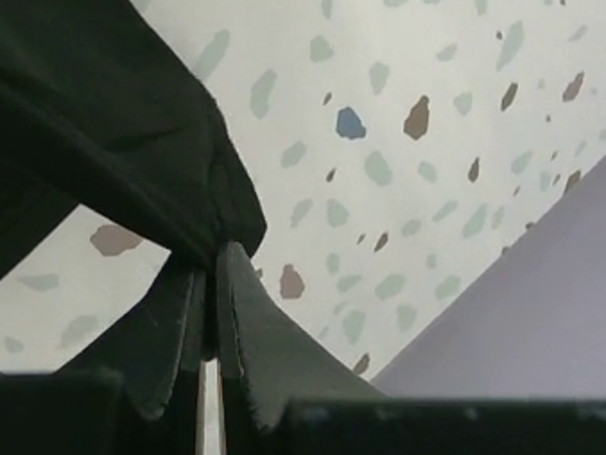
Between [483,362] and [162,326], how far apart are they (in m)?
0.36

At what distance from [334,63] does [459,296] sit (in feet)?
0.64

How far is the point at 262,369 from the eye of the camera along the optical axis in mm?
85

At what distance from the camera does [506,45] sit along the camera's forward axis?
1.060 feet

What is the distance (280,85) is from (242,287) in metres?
0.15

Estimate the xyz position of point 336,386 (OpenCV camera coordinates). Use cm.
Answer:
(0.3, 1.8, 8.2)

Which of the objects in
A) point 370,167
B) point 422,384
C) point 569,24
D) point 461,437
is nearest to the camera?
point 461,437

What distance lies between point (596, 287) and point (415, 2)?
0.782 ft

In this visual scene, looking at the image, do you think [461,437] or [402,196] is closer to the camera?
[461,437]

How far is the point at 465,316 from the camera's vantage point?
430 millimetres

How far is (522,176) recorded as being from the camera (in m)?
0.38

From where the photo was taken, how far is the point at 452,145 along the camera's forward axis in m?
0.33

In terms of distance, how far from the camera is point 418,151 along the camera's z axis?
0.32 metres

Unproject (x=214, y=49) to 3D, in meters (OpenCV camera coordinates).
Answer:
(-0.030, -0.060, 0.231)

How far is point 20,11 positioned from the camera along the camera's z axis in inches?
6.49

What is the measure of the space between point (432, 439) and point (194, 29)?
20.7cm

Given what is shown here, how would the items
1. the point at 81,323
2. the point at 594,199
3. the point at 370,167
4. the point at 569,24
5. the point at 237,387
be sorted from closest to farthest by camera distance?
the point at 237,387 → the point at 81,323 → the point at 370,167 → the point at 569,24 → the point at 594,199

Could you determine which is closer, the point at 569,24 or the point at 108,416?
the point at 108,416

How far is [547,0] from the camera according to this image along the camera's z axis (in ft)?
1.07

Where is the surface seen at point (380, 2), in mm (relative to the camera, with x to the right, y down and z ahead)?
(29, -85, 267)

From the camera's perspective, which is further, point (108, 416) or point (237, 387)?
point (237, 387)

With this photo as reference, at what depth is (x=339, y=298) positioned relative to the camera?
0.33 meters

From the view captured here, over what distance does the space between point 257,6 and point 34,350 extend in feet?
0.47
